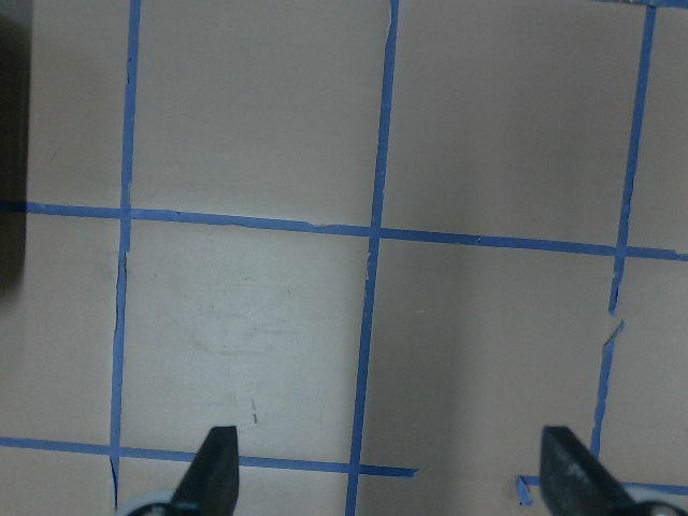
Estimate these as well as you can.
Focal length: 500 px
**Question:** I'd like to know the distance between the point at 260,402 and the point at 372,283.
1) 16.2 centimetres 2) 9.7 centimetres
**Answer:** 1) 16.2 centimetres

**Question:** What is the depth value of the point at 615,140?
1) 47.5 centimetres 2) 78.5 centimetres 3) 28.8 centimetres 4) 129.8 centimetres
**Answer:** 1) 47.5 centimetres

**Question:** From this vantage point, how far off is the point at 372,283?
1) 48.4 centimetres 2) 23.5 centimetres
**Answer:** 1) 48.4 centimetres

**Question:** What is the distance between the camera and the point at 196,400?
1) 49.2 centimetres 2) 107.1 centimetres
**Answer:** 1) 49.2 centimetres

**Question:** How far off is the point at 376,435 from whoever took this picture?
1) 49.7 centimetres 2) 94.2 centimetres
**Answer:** 1) 49.7 centimetres

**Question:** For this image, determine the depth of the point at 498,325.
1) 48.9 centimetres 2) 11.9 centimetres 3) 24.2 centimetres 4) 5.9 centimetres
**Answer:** 1) 48.9 centimetres

